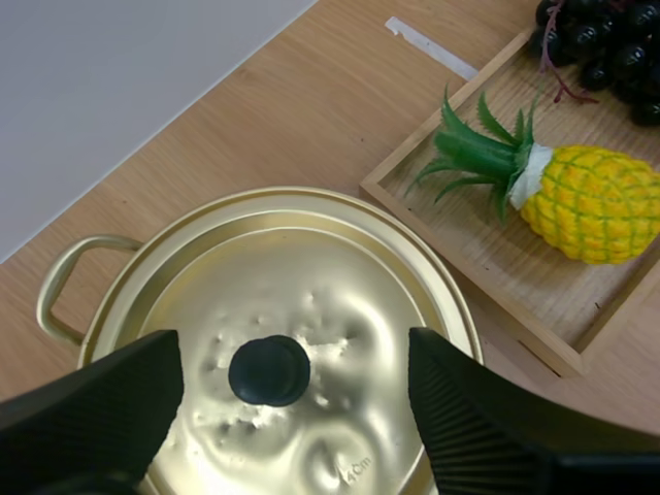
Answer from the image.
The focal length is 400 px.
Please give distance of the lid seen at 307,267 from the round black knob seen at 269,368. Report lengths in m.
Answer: They're about 0.054 metres apart.
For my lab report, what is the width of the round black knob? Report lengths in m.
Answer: Somewhere near 0.031 metres.
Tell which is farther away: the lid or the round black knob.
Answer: The lid is further away.
